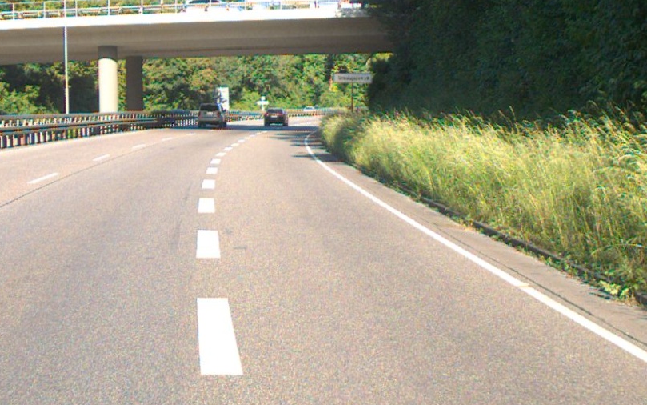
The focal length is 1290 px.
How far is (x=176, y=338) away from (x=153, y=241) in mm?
6097

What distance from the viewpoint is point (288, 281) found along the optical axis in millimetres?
11597

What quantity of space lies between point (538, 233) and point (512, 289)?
393 centimetres

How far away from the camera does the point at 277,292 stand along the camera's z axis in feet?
35.7

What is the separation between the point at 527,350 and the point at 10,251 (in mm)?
6780

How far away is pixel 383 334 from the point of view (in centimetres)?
911

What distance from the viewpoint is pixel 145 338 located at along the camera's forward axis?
28.9 feet

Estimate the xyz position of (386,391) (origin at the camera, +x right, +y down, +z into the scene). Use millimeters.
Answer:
(343, 987, 7210)

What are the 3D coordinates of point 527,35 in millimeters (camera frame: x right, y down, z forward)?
(4458, -3484, 28424)

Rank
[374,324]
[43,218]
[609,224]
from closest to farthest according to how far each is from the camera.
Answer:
[374,324] → [609,224] → [43,218]

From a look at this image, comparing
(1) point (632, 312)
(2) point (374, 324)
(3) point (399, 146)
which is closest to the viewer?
(2) point (374, 324)

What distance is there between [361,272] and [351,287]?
118cm

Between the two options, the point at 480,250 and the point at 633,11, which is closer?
the point at 480,250

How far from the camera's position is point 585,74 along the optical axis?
2544cm

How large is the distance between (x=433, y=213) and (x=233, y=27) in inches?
2331

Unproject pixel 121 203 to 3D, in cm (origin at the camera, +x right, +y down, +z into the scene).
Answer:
(-318, 2, 2023)

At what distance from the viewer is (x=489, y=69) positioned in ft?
114

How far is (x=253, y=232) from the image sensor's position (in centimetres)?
1603

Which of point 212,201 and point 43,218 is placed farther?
point 212,201

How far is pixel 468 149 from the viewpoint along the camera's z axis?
20.6m

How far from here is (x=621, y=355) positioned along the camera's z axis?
8454 millimetres

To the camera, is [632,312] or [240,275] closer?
[632,312]

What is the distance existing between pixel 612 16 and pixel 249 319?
14161mm
